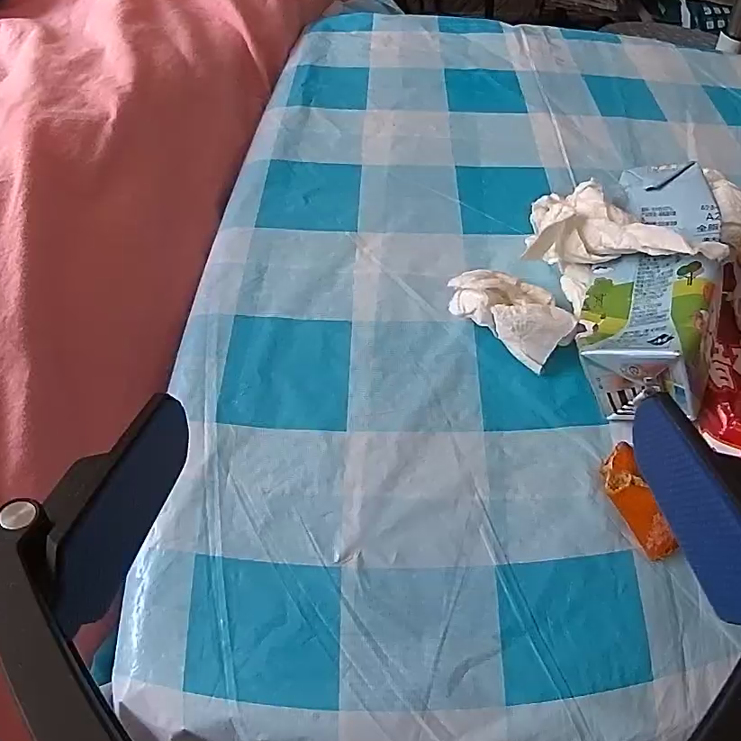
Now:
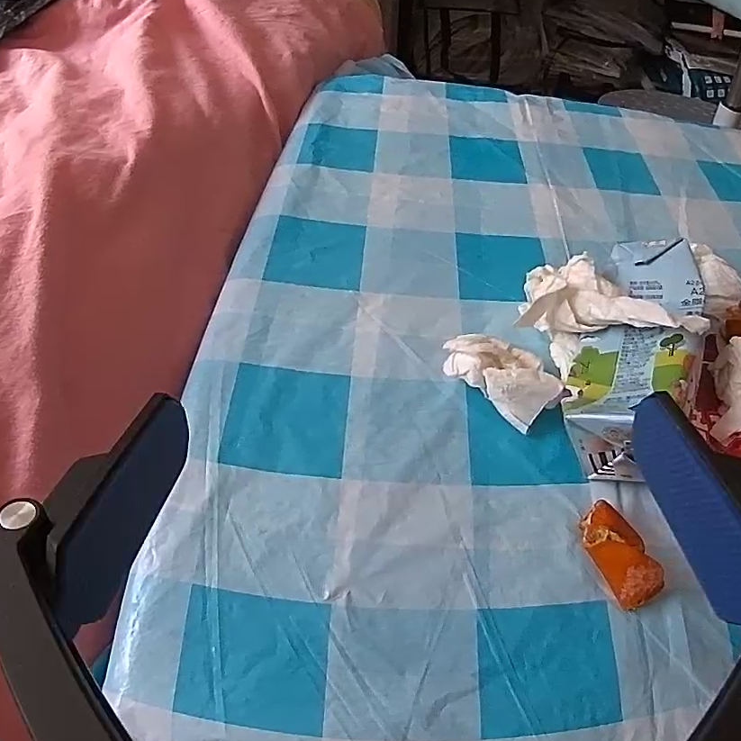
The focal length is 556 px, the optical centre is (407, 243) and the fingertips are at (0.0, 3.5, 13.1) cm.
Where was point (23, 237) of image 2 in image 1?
[6, 205]
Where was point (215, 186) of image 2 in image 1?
[202, 136]
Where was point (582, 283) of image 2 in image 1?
[590, 210]
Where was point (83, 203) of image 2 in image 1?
[65, 163]
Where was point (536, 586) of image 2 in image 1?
[557, 537]
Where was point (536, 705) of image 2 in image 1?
[561, 666]
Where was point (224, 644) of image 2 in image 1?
[232, 616]
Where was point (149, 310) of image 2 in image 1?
[138, 268]
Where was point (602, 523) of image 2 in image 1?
[625, 467]
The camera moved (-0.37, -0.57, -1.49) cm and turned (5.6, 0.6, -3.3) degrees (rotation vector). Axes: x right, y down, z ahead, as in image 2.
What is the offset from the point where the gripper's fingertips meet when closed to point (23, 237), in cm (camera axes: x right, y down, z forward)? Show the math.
Match in image 1: (6, 205)
Lens distortion: too large to triangulate
Depth by eye: about 24.4 cm
Right of the camera: about -20.4 cm
Down from the camera: about -0.3 cm
Offset = (right, down, depth) - fingertips = (-20.4, -0.3, 24.4) - (0.0, 3.5, 13.1) = (-20.4, -3.8, 11.3) cm
Between the fingers? no
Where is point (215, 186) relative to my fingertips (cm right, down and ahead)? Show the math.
Match in image 1: (202, 136)
Lens distortion: too large to triangulate
Depth by eye: about 34.7 cm
Right of the camera: about -12.5 cm
Down from the camera: about -3.7 cm
Offset = (right, down, depth) - fingertips = (-12.5, -3.7, 34.7) - (0.0, 3.5, 13.1) = (-12.5, -7.2, 21.6) cm
Between the fingers? no
